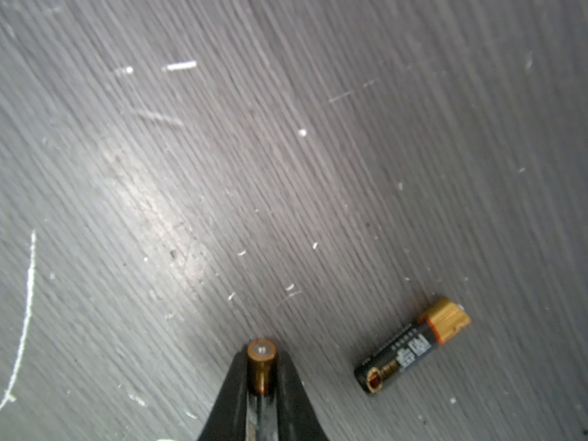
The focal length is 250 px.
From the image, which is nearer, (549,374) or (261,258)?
(261,258)

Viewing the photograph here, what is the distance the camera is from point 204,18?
7.2 centimetres

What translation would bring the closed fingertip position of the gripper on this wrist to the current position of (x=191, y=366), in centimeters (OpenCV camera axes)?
(-2.7, 0.3, 0.0)

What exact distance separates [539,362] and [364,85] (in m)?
0.120

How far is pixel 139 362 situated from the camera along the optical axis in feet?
0.296

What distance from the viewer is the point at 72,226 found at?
0.078 meters

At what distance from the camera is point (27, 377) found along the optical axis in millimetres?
86

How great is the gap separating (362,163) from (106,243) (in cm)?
9.3

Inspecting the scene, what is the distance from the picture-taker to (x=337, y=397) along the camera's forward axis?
0.102 meters

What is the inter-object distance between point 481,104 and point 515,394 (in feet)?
0.349

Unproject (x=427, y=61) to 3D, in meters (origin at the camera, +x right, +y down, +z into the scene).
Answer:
(0.040, -0.046, 0.082)

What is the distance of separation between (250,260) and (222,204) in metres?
0.021

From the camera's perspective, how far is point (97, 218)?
0.078 meters

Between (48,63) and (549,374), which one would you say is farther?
(549,374)

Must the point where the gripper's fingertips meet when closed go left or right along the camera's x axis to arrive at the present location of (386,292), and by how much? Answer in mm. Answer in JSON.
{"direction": "right", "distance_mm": 47}

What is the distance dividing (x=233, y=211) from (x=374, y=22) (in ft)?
0.227

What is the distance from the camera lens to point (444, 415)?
109 mm

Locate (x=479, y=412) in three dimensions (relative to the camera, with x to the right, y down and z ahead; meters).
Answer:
(0.075, 0.074, 0.111)

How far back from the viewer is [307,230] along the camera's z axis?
88 mm

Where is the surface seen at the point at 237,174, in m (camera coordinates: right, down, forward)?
(-0.020, -0.015, 0.081)

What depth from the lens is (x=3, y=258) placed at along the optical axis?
0.077m

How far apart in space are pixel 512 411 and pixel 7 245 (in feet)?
0.673

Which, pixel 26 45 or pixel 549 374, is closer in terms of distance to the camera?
pixel 26 45

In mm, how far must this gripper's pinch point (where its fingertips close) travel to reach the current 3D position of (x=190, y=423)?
42

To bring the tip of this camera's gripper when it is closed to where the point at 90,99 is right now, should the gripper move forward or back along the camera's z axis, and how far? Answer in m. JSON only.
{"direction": "back", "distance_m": 0.021}
